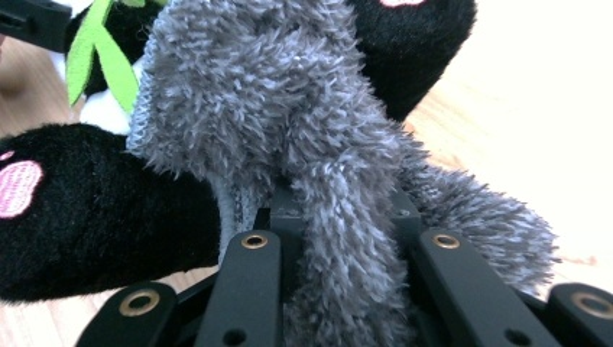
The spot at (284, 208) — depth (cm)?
8.0 cm.
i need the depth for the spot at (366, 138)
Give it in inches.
3.2 in.
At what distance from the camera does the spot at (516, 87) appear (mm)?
220 mm.
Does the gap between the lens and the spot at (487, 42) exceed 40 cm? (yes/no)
No.
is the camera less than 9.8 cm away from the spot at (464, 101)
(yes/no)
No.
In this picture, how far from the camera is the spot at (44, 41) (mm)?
159 mm.
